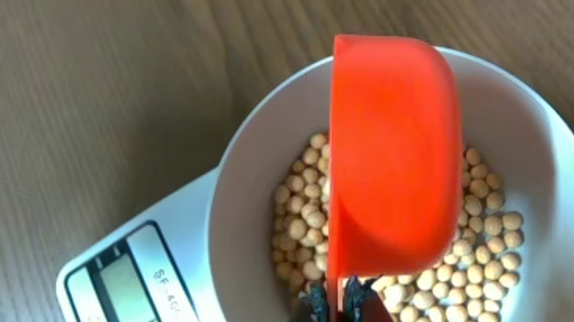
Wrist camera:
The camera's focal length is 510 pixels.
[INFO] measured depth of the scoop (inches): 4
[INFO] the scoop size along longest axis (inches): 2
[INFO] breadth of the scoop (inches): 1
